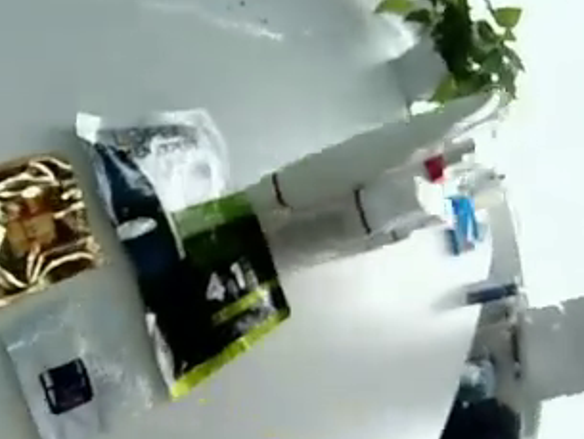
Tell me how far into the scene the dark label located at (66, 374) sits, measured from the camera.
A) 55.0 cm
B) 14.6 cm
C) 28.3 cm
B
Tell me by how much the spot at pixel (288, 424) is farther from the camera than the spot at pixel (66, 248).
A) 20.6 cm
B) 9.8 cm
B
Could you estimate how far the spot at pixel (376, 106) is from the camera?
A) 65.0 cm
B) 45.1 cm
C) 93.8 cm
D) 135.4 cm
A
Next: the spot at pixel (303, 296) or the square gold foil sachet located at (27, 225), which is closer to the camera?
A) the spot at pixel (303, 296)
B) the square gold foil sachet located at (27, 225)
B
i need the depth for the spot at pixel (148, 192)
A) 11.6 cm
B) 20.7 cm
B
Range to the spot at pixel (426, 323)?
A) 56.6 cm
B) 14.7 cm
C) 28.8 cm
A
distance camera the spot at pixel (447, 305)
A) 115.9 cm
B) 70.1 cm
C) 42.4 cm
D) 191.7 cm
B
